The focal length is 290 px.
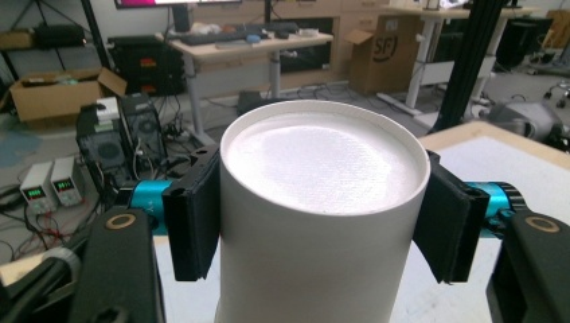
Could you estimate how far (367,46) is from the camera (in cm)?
242.2

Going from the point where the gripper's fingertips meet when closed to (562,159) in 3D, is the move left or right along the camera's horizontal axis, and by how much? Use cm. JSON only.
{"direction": "right", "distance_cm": 51.8}

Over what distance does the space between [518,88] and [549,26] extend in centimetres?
154.4

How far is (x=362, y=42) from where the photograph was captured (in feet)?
8.079

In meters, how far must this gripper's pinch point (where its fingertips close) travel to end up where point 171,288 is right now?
0.267

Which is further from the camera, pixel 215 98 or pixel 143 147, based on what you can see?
pixel 215 98

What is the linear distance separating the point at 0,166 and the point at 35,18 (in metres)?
1.205

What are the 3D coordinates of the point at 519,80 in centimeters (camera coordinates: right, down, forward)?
(246.0, -85.3, 303.7)

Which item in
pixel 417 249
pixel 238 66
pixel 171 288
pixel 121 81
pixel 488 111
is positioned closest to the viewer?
pixel 171 288

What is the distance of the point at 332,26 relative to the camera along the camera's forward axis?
263.9 cm

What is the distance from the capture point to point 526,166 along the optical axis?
1.698 ft

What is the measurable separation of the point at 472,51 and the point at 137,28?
96.50 inches

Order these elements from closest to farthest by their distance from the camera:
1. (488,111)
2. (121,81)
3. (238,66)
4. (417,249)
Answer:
(417,249) < (238,66) < (488,111) < (121,81)

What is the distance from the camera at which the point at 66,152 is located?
182.4cm

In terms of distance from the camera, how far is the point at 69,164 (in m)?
1.420

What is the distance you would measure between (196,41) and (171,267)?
4.225ft

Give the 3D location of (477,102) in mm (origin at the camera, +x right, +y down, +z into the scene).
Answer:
(1568, -475, 2358)

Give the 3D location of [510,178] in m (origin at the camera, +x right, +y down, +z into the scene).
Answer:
(0.376, 0.028, 0.484)

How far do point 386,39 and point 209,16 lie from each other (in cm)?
141.3

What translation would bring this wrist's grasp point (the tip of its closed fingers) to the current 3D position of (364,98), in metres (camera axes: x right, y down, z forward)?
(0.686, -0.552, 2.431)

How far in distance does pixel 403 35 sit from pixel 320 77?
0.807 metres

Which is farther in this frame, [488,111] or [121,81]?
[121,81]

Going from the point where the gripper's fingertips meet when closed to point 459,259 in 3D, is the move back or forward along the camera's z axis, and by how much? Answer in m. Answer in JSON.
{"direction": "back", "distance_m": 0.037}

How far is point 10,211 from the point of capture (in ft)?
4.475

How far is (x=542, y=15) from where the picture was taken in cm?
372.8

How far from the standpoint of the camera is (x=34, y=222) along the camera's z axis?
1.312 m

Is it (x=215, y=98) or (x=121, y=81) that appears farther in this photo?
(x=215, y=98)
